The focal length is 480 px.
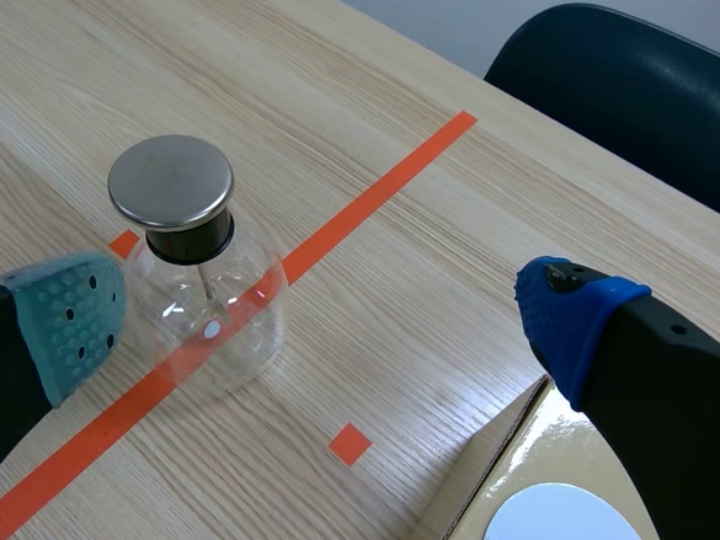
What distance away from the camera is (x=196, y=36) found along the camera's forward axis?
1.654ft

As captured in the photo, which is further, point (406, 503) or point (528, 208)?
point (528, 208)

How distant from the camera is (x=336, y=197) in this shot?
0.405 m

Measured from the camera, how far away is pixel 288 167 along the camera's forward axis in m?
0.418

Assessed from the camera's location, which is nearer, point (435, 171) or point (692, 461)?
point (692, 461)

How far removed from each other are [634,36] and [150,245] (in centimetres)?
52.8

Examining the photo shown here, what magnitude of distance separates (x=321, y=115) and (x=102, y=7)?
281 mm

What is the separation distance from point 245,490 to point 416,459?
10.3 cm

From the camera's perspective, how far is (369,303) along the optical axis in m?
0.355

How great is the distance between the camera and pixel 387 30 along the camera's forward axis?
55.2 cm

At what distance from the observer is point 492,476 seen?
19.7 centimetres

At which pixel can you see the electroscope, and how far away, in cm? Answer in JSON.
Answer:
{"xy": [195, 281], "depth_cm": 23.2}

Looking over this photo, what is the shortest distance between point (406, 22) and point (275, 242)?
2.731 ft

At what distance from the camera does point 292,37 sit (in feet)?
1.713

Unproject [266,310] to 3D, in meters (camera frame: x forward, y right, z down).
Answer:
(0.271, -0.052, 0.023)

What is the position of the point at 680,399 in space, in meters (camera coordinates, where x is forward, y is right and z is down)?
(0.070, 0.048, 0.019)

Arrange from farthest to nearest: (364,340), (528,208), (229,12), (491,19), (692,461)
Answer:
(491,19)
(229,12)
(528,208)
(364,340)
(692,461)

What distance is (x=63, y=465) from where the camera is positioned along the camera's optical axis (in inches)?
10.80
